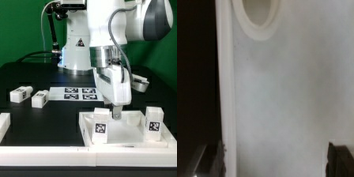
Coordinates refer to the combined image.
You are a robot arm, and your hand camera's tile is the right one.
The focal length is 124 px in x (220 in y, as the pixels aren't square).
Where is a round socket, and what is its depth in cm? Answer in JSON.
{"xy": [260, 17], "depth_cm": 10.7}
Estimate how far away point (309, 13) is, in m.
0.113
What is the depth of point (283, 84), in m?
0.119
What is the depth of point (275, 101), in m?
0.120
